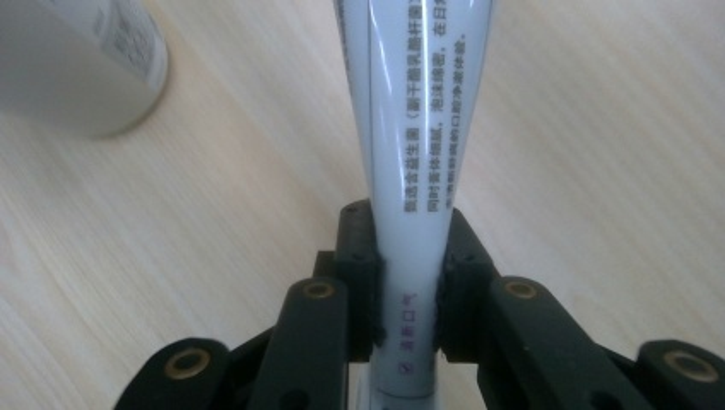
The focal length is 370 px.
Q: Who's closer to the camera, the blurred white cup near (74, 65) or the point at (419, 199)?
A: point at (419, 199)
Q: From where this photo was taken, how far away is the tube near (414, 154), in cm?
A: 7.0
Q: From where this photo was taken, how far away is the point at (247, 301), in cm?
A: 17.6
Q: depth of the point at (324, 29) relative to the point at (590, 393), how much more
[cm]
A: 13.7
Q: Length of the straight line joining the point at (324, 29) and the blurred white cup near (74, 65), in cm?
A: 10.5
Q: What's the z-distance of the point at (47, 265) from the camera, in cm?
A: 17.6
Q: What is the depth value of the point at (577, 117), in cm?
A: 18.2
